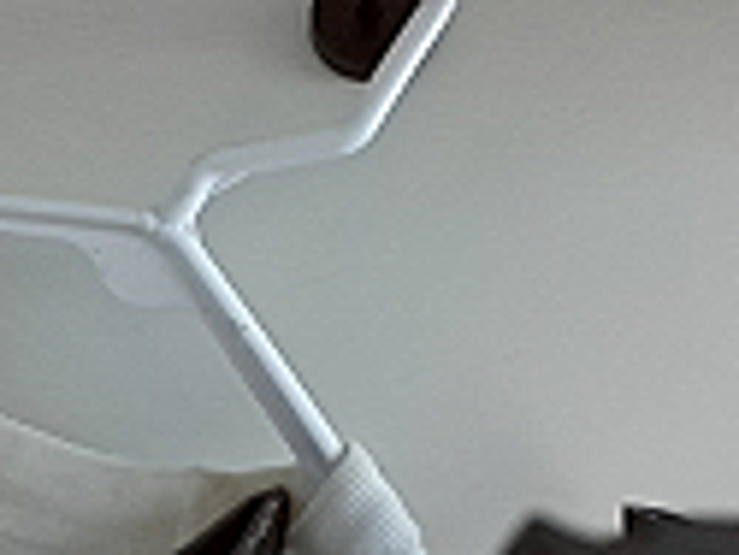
(1) Camera-to-point (404, 221) range?
(a) 8 centimeters
(b) 16 centimeters
Solution: b
(2) Camera-to-point (20, 304) range?
(a) 30 centimeters
(b) 15 centimeters
Solution: b
(3) Camera-to-point (363, 97) range?
(a) 17 centimeters
(b) 9 centimeters
Solution: a
(4) Camera-to-point (79, 197) range?
(a) 5 centimeters
(b) 16 centimeters
(c) 9 centimeters
Solution: b
(5) Camera-to-point (357, 185) range?
(a) 3 centimeters
(b) 16 centimeters
(c) 6 centimeters
(d) 10 centimeters
Solution: b
(6) Camera-to-point (665, 233) range?
(a) 8 centimeters
(b) 16 centimeters
Solution: b
